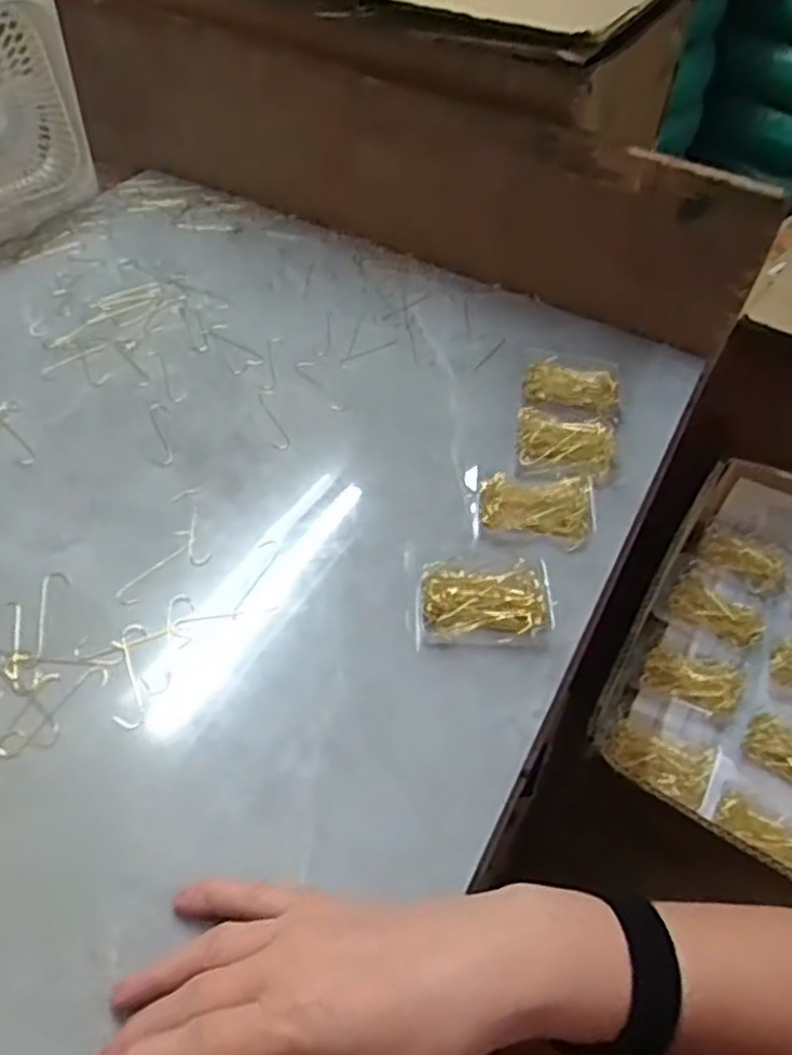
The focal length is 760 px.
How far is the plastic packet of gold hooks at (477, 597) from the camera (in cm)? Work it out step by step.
Opposite edges: (417, 607), (551, 600)
Physical span: about 7.9 cm
Span in pixels = sqrt((551 - 417)^2 + (607 - 600)^2) = 134 px
Depth = focal length * physical span / span in pixels = 760 * 7.9 / 134 = 44.8 cm
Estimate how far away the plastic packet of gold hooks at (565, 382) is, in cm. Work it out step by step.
Opposite edges: (524, 379), (618, 392)
Physical span: about 7.3 cm
Span in pixels = sqrt((618 - 524)^2 + (392 - 379)^2) = 95 px
Depth = focal length * physical span / span in pixels = 760 * 7.3 / 95 = 58.4 cm
